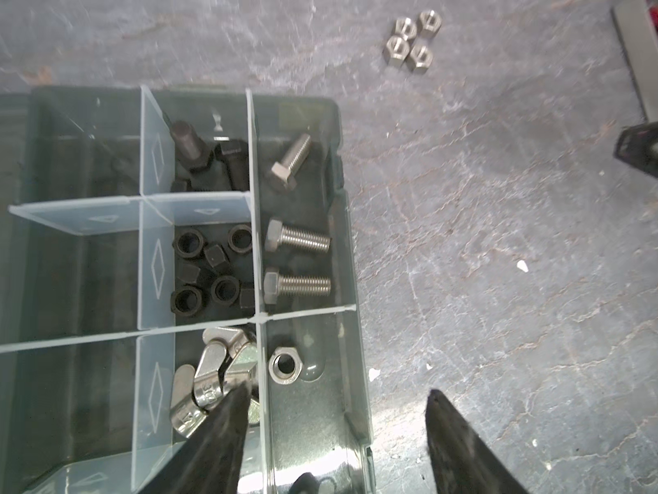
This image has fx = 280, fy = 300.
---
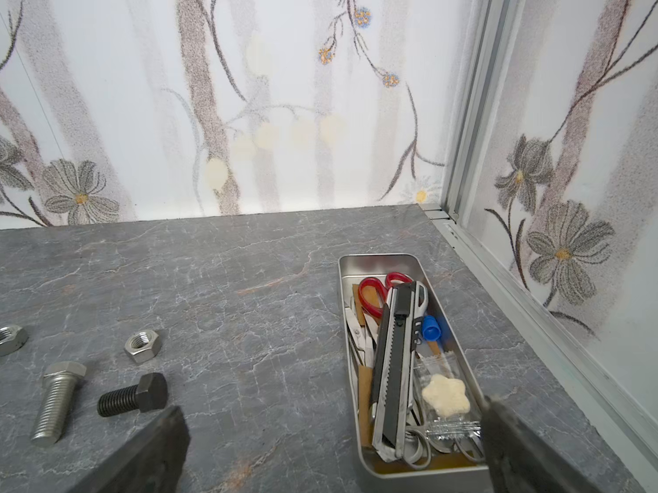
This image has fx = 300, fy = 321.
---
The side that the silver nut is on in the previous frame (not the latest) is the right.
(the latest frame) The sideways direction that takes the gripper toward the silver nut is left.
